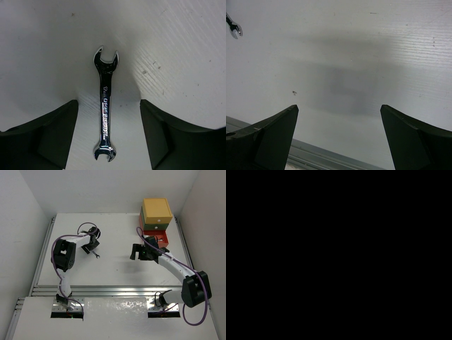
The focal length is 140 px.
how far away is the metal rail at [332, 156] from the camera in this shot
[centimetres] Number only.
29.0
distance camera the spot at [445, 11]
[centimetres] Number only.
17.8
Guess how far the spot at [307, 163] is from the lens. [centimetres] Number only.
30.2
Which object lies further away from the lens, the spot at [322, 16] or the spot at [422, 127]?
spot at [322, 16]
